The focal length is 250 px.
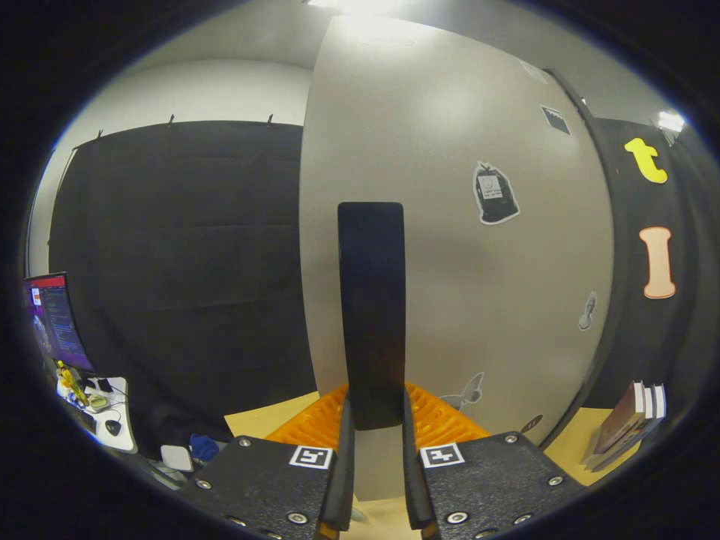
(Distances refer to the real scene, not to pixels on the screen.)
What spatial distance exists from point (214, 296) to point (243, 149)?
2.412ft

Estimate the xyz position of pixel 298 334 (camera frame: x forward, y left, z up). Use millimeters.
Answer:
(1044, 281, -324)

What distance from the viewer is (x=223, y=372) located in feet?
2.647

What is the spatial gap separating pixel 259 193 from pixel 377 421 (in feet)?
3.517

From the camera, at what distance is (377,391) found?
0.377ft

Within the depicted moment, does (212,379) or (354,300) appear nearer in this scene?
(354,300)

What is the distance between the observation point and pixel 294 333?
103.3 centimetres

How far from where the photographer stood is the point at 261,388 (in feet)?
2.948

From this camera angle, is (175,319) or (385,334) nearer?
(385,334)

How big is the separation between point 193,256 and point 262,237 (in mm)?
309

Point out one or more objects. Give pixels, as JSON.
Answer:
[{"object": "pale cabinet door", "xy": [465, 301]}]

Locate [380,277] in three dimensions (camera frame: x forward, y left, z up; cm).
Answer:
(10.8, -0.9, -0.4)

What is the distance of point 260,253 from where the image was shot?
0.964 meters

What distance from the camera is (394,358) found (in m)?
0.114

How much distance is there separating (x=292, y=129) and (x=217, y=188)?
539 millimetres

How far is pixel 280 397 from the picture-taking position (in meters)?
0.948

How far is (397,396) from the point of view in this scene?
4.54 inches
